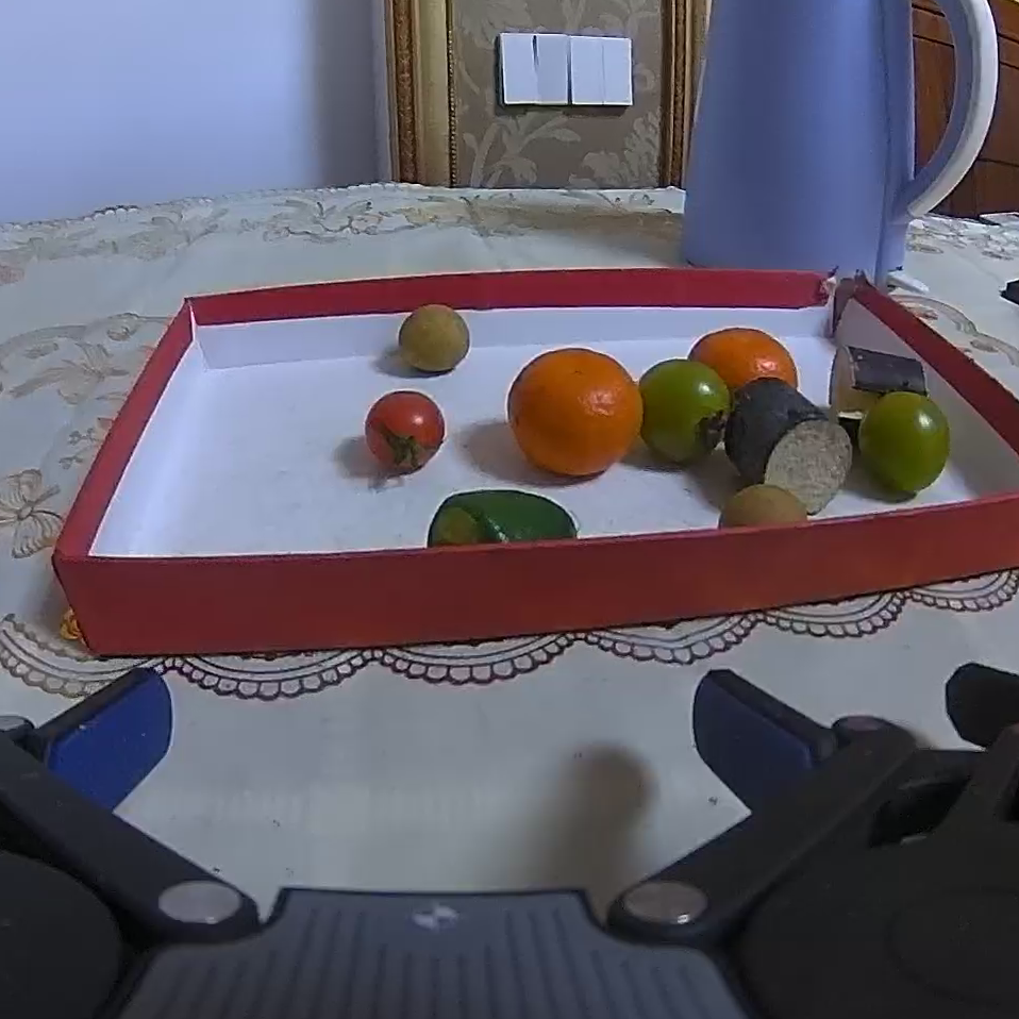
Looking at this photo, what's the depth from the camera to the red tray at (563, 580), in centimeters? Maybe 19.1 cm.
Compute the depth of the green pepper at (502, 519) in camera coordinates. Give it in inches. It's roughly 7.7 in from the lens.
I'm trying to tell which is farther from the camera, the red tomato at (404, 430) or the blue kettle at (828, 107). That would be the blue kettle.
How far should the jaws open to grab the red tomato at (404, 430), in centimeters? 2.7 cm, roughly.
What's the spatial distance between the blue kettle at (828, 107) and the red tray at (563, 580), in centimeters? My estimate is 35.2 cm.
